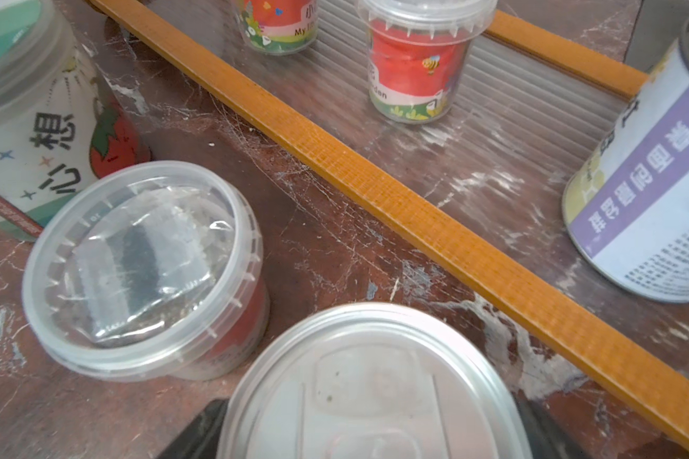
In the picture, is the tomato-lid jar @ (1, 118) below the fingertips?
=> No.
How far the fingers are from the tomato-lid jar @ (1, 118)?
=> That's about 17.0 cm.
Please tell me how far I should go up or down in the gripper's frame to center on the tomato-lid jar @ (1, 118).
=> Move the gripper 5.7 cm up.
